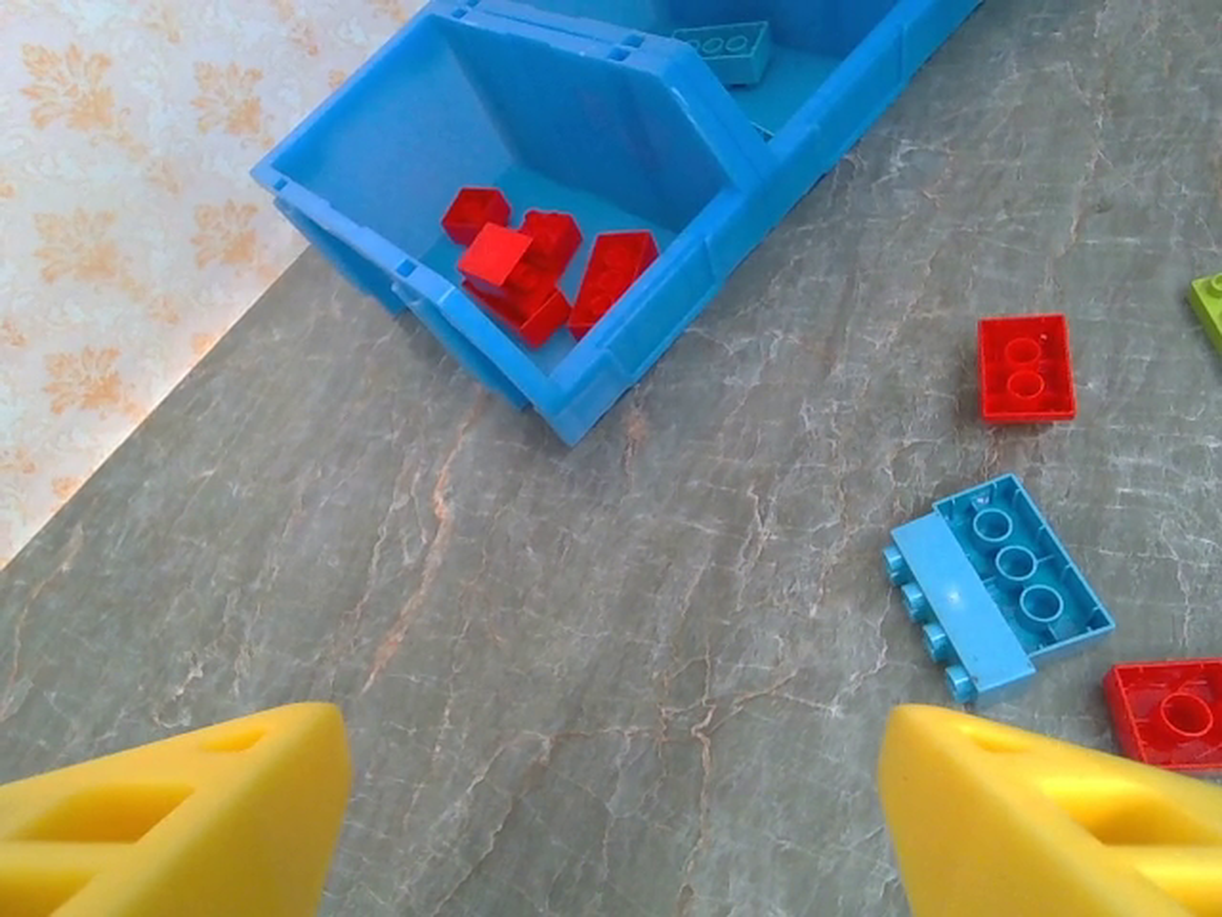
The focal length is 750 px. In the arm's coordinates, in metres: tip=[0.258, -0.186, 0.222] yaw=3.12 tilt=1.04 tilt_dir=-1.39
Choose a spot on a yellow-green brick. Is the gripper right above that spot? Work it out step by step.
Yellow-green brick: pixel (1207, 291)
Where the gripper would land: (814, 854)
Gap right in the picture ≈ 0.185 m
Gap up in the picture ≈ 0.196 m
Picture right, in the arm's axes = (cos(yaw), sin(yaw)) = (cos(3.12), sin(3.12)) = (-1.000, 0.022)
Picture up, in the arm's axes = (-sin(yaw), cos(yaw)) = (-0.022, -1.000)
Move = gap right × picture right + gap up × picture up = 0.185 × (-1.000, 0.022) + 0.196 × (-0.022, -1.000) = (-0.189, -0.192) m
Target = tip + move = (0.258, -0.186) + (-0.189, -0.192) = (0.069, -0.378) m
Length of the move = √((-0.189)² + (-0.192)²) = 0.269 m
Lined up (within 0.02 m)? 0.269 ≥ 0.02, so no
